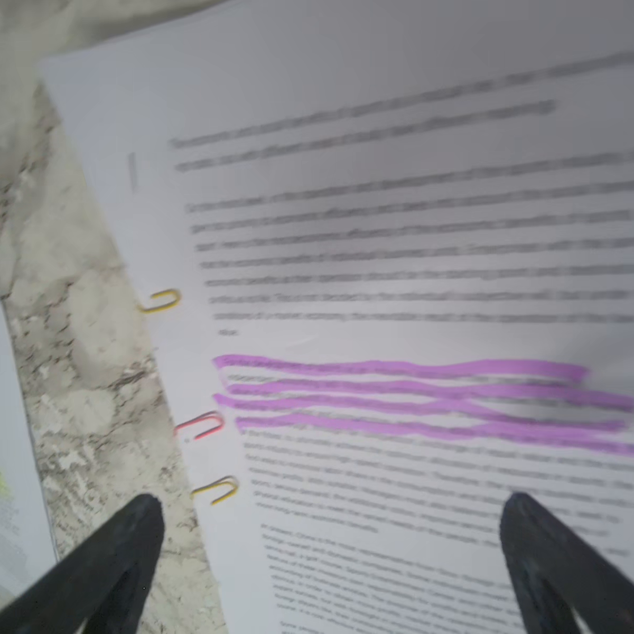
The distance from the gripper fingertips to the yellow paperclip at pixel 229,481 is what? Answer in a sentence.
The straight-line distance between the gripper tips and the yellow paperclip at pixel 229,481 is 0.089 m.

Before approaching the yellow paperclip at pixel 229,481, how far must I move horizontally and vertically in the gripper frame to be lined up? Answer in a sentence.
In the gripper's frame, pointing the fingers straight at the yellow paperclip at pixel 229,481 calls for a shift of 0.045 m left and 0.053 m down.

